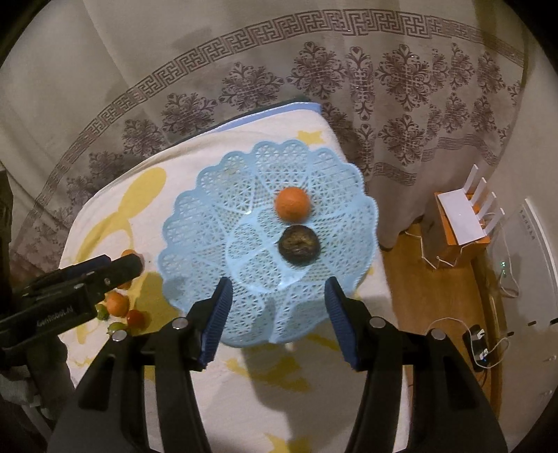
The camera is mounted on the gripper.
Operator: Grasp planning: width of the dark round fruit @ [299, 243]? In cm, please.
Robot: 4.0 cm
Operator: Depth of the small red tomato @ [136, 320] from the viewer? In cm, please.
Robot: Roughly 22.5 cm.
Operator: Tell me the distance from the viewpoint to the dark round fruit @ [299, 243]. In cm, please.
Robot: The camera is 19.7 cm from the dark round fruit @ [299, 243].
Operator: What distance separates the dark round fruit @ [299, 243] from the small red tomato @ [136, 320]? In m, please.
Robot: It comes to 0.239 m.
